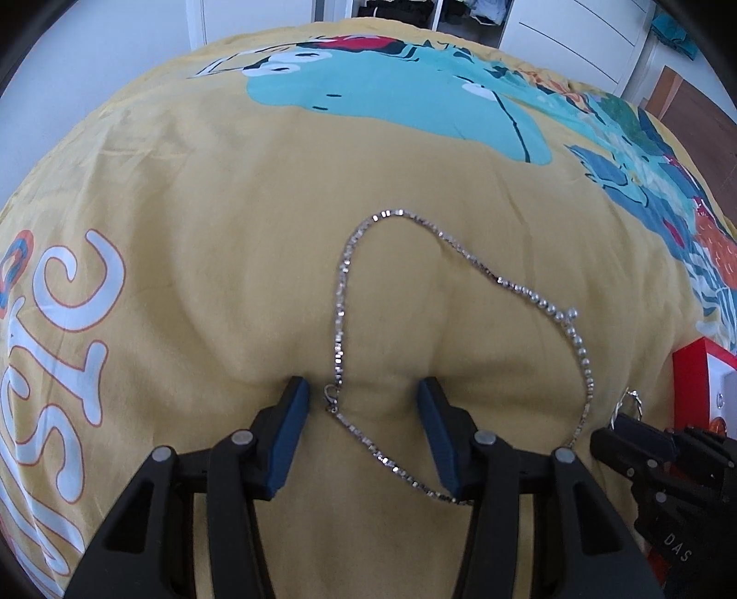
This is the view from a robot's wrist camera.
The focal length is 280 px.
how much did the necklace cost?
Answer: Can't tell its price from a photo.
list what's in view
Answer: beaded chain, yellow printed bedspread, black gripper fingers, part of a red box, white furniture
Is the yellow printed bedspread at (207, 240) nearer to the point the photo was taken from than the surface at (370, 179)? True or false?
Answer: True.
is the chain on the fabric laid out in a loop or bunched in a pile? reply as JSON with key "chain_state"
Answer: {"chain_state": "laid out in a loop"}
